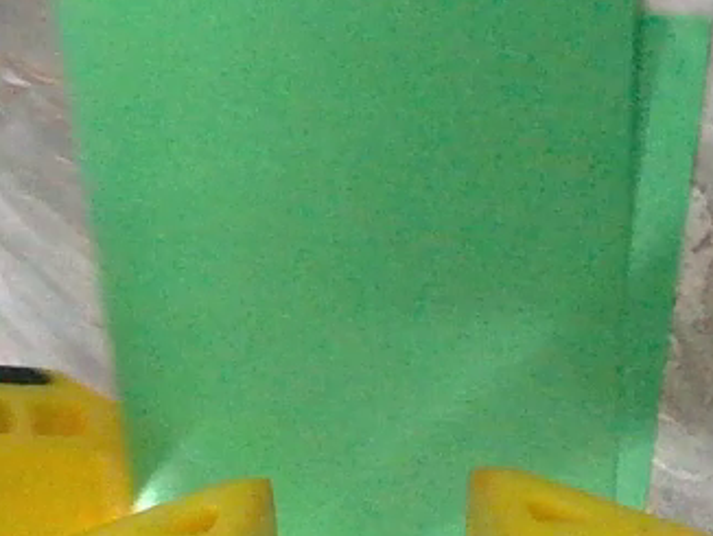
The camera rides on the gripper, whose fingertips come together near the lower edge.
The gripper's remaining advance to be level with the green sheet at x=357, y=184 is 1.4 inches.
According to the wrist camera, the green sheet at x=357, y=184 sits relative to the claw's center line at 0.9 inches up.
